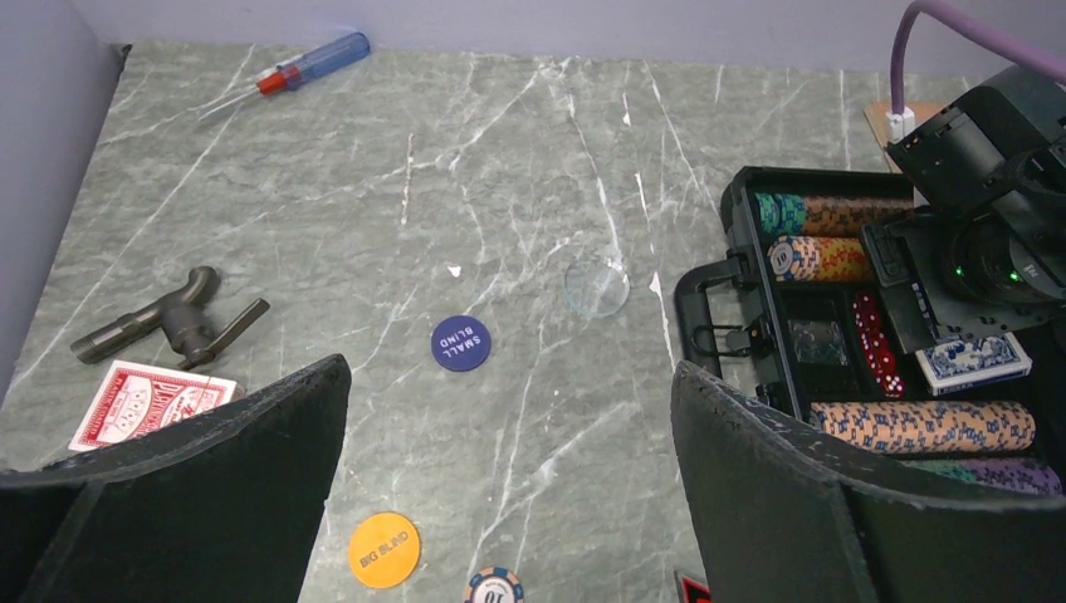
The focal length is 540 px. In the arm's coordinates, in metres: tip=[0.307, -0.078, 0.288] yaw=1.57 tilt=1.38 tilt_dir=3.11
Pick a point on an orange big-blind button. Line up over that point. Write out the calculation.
Orange big-blind button: at (382, 548)
Spot straight below the gripper: (475, 507)
Error right in the picture ≈ -0.062 m
Error up in the picture ≈ -0.028 m
Picture right, in the arm's axes = (cos(yaw), sin(yaw)) = (cos(1.57), sin(1.57)) = (0.001, 1.000)
Picture up, in the arm's axes = (-sin(yaw), cos(yaw)) = (-1.000, 0.001)
Move = error right * picture right + error up * picture up = -0.062 * (0.001, 1.000) + (-0.028) * (-1.000, 0.001) = (0.028, -0.062) m
New position = tip + move = (0.307, -0.078) + (0.028, -0.062) = (0.335, -0.140) m
Distance to move = sqrt(0.028^2 + (-0.062)^2) = 0.068 m
Lined up to begin with (within 0.02 m)? 0.068 >= 0.02, so no
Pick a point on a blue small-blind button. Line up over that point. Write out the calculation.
Blue small-blind button: at (460, 342)
Spot straight below the gripper: (475, 507)
Error right in the picture ≈ -0.019 m
Error up in the picture ≈ 0.126 m
Picture right, in the arm's axes = (cos(yaw), sin(yaw)) = (cos(1.57), sin(1.57)) = (0.001, 1.000)
Picture up, in the arm's axes = (-sin(yaw), cos(yaw)) = (-1.000, 0.001)
Move = error right * picture right + error up * picture up = -0.019 * (0.001, 1.000) + 0.126 * (-1.000, 0.001) = (-0.126, -0.019) m
New position = tip + move = (0.307, -0.078) + (-0.126, -0.019) = (0.181, -0.097) m
Distance to move = sqrt((-0.126)^2 + (-0.019)^2) = 0.127 m
Lined up to begin with (within 0.02 m)? 0.127 >= 0.02, so no
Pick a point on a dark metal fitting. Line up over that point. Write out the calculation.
Dark metal fitting: at (170, 320)
Spot straight below the gripper: (475, 507)
Error right in the picture ≈ -0.235 m
Error up in the picture ≈ 0.122 m
Picture right, in the arm's axes = (cos(yaw), sin(yaw)) = (cos(1.57), sin(1.57)) = (0.001, 1.000)
Picture up, in the arm's axes = (-sin(yaw), cos(yaw)) = (-1.000, 0.001)
Move = error right * picture right + error up * picture up = -0.235 * (0.001, 1.000) + 0.122 * (-1.000, 0.001) = (-0.122, -0.235) m
New position = tip + move = (0.307, -0.078) + (-0.122, -0.235) = (0.185, -0.313) m
Distance to move = sqrt((-0.122)^2 + (-0.235)^2) = 0.265 m
Lined up to begin with (within 0.02 m)? 0.265 >= 0.02, so no
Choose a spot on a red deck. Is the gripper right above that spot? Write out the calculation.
Red deck: at (150, 402)
Spot straight below the gripper: (475, 507)
Error right in the picture ≈ -0.237 m
Error up in the picture ≈ 0.063 m
Picture right, in the arm's axes = (cos(yaw), sin(yaw)) = (cos(1.57), sin(1.57)) = (0.001, 1.000)
Picture up, in the arm's axes = (-sin(yaw), cos(yaw)) = (-1.000, 0.001)
Move = error right * picture right + error up * picture up = -0.237 * (0.001, 1.000) + 0.063 * (-1.000, 0.001) = (-0.063, -0.237) m
New position = tip + move = (0.307, -0.078) + (-0.063, -0.237) = (0.244, -0.315) m
Distance to move = sqrt((-0.063)^2 + (-0.237)^2) = 0.245 m
Lined up (within 0.02 m)? 0.245 >= 0.02, so no
